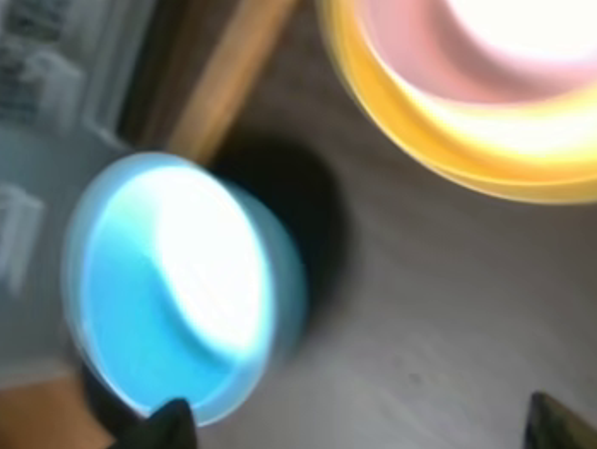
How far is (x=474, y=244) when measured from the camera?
0.23 m

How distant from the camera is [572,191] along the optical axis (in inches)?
7.89

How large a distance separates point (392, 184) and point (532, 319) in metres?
0.08

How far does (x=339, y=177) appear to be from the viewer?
0.867 ft

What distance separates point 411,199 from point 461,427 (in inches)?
4.02

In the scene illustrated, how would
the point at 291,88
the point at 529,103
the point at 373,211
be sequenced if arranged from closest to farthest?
the point at 529,103 → the point at 373,211 → the point at 291,88

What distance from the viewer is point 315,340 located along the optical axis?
0.892 feet

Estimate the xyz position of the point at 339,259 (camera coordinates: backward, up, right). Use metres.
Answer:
(-0.265, -0.017, 0.020)

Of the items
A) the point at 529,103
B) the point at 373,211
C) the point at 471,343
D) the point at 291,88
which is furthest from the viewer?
the point at 291,88

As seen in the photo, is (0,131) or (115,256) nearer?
(0,131)

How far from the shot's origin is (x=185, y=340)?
307 mm

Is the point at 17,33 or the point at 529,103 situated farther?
the point at 17,33

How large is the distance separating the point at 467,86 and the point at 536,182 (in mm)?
46

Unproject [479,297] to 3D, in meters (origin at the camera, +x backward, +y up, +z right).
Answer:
(-0.230, -0.031, 0.078)

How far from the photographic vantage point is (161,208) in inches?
11.59

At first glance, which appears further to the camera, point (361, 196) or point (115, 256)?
point (115, 256)

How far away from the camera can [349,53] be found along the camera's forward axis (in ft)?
0.80

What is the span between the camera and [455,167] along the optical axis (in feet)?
0.73

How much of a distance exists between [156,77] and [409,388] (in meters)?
0.21

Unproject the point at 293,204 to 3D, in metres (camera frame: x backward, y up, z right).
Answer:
(-0.278, 0.010, -0.002)

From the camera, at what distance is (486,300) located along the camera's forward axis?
0.23 m

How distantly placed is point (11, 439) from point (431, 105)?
366 mm

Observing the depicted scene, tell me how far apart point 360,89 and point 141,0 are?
13.0 centimetres
